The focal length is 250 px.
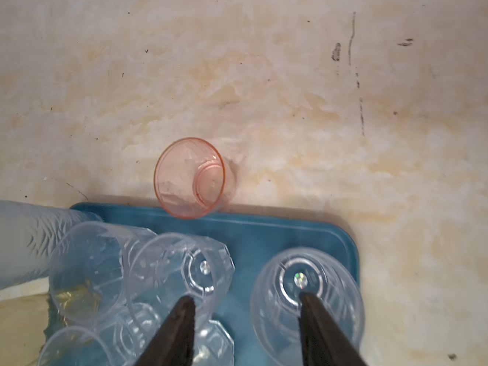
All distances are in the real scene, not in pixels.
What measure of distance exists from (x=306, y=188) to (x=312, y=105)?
9.5 cm

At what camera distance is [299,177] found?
29.6cm

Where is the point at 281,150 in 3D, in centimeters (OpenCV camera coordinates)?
(4.6, -3.7, 30.5)

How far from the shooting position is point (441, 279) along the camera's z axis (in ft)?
0.840

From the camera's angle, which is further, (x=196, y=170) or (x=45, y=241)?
(x=196, y=170)

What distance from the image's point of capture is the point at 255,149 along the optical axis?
1.023 feet

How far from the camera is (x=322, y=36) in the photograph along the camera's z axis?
1.021ft

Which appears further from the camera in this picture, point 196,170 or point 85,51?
point 85,51

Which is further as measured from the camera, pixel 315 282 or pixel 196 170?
pixel 196 170

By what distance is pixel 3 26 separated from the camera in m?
0.430

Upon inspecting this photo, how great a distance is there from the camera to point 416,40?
0.288 m

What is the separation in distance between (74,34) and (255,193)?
1.256ft

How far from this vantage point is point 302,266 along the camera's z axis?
10.96 inches

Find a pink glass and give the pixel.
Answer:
(193,178)

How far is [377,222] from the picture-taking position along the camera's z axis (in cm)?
27.4

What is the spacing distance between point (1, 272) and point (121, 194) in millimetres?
146

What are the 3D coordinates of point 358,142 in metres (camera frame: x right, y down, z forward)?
(0.134, -0.044, 0.288)

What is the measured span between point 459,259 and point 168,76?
1.318 ft
